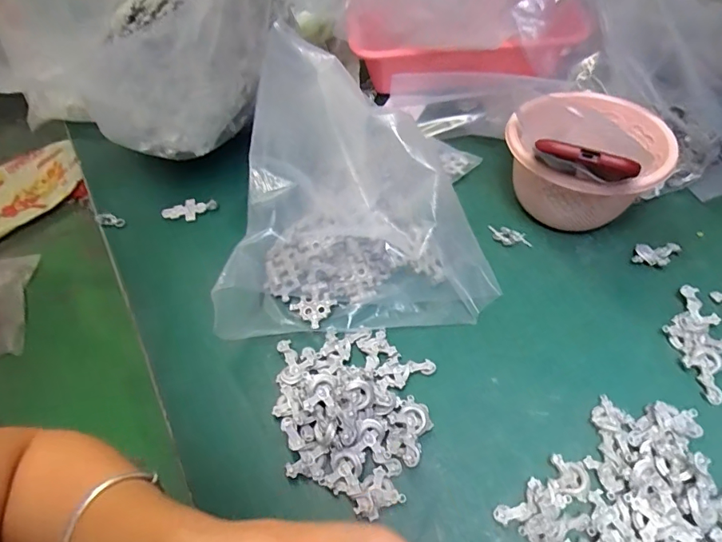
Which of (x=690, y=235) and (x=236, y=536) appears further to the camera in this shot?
(x=690, y=235)

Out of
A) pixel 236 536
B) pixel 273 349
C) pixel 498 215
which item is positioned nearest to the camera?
pixel 236 536

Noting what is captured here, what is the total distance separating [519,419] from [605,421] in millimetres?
62

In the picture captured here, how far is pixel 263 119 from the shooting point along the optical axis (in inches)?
16.74

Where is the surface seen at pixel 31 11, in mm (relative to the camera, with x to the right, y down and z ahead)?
(-364, -287, 508)

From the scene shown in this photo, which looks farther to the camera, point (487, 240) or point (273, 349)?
point (487, 240)

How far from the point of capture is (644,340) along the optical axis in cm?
39.4

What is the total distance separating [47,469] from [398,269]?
0.305 meters

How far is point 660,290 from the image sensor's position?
0.425 meters

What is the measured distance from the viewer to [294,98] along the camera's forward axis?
0.458 meters

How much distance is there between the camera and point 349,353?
0.395 m

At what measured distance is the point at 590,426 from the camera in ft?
1.141

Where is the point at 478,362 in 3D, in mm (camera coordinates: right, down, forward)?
(100, 78, 390)

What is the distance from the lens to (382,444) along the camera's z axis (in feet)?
1.110

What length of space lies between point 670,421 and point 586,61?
41.9 centimetres

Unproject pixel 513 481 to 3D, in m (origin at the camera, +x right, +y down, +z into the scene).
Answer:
(0.109, 0.150, 0.328)

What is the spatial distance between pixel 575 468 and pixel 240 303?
0.928 feet

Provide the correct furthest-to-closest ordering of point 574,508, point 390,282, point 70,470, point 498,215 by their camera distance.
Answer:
point 498,215 > point 390,282 > point 574,508 > point 70,470

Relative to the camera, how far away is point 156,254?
0.533 m

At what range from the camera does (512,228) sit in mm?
482

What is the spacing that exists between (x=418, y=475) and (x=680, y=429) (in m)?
0.194

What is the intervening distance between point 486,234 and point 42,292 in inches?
59.84

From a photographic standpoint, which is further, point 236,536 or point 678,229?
point 678,229
